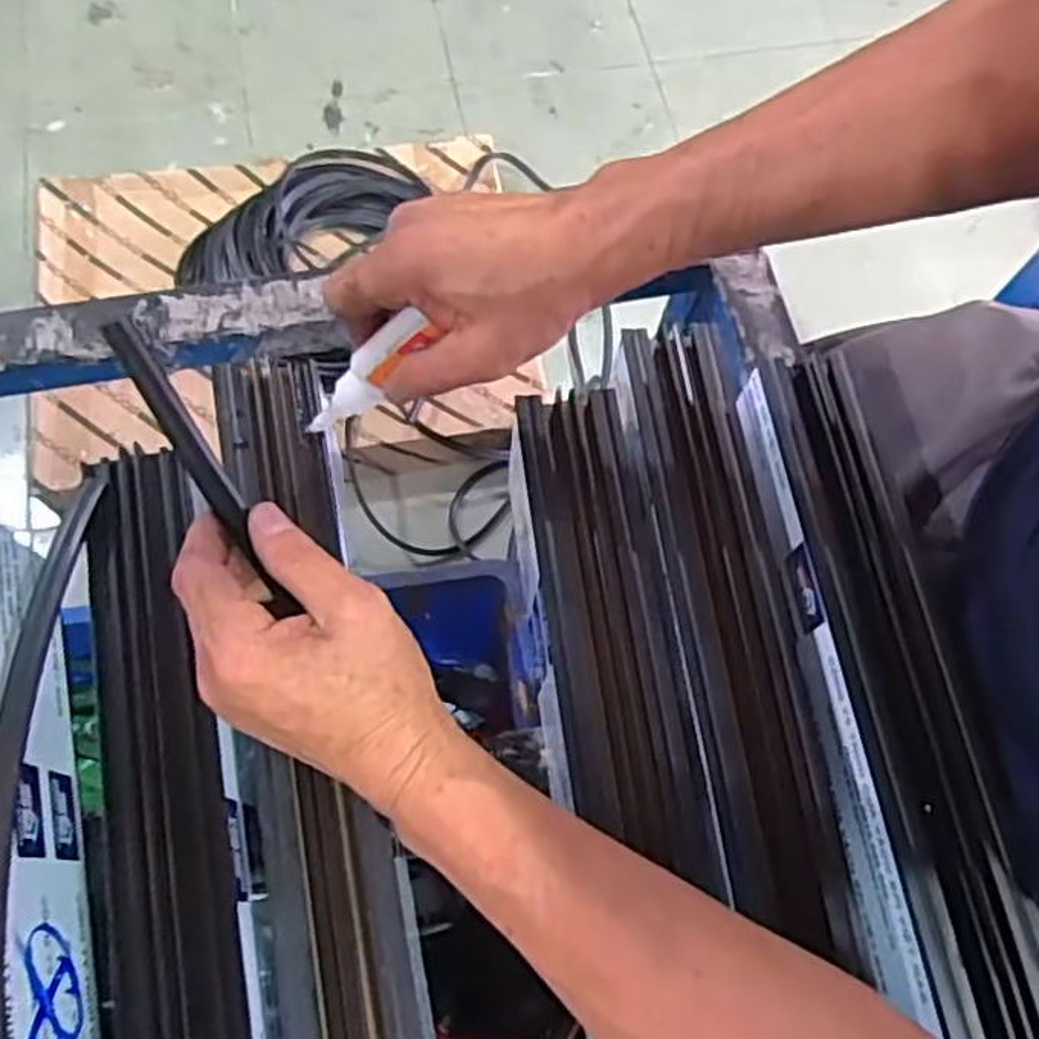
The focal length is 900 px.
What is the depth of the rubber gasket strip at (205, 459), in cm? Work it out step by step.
Opposite edges: (115, 321), (294, 617)
Physical size ≈ 14.6 cm
Size in pixels = √((294 − 115)² + (617 − 321)²) = 346 px
Distance from the camera = focal length × physical size / size in pixels = 900 × 14.6 / 346 = 38.0 cm
